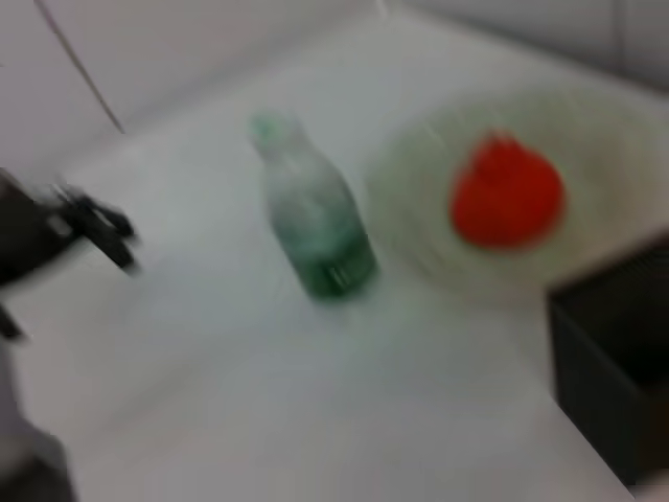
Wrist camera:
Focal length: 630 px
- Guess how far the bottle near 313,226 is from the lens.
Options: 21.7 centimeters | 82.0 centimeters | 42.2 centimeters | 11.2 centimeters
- 42.2 centimeters
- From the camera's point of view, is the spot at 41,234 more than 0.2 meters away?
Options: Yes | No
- Yes
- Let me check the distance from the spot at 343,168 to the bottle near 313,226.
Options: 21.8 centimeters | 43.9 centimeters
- 21.8 centimeters
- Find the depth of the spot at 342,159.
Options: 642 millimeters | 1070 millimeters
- 642 millimeters
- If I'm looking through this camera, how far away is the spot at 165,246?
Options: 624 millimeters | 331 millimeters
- 624 millimeters
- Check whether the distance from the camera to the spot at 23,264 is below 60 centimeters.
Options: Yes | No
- Yes
